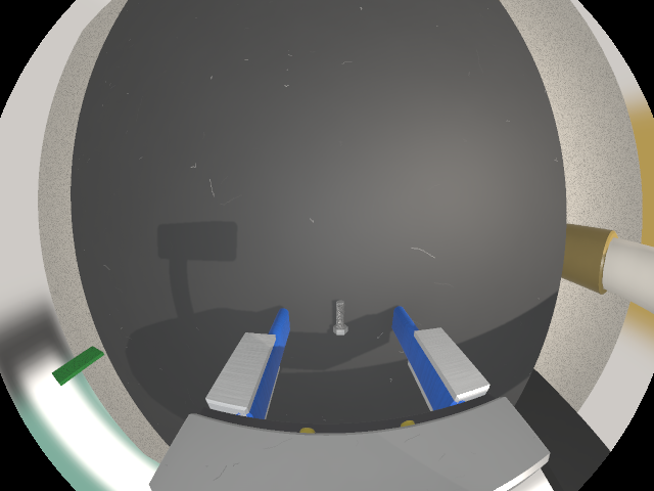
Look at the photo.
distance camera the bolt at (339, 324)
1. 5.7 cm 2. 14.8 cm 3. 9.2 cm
2.

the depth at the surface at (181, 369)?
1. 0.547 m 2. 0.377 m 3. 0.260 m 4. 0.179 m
4.

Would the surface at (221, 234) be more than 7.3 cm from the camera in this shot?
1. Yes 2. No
1.

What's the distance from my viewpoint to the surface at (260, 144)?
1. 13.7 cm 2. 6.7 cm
1.

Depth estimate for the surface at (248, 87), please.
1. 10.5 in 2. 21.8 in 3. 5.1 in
3.

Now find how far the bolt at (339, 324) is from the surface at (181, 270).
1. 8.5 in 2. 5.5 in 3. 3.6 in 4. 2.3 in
2.

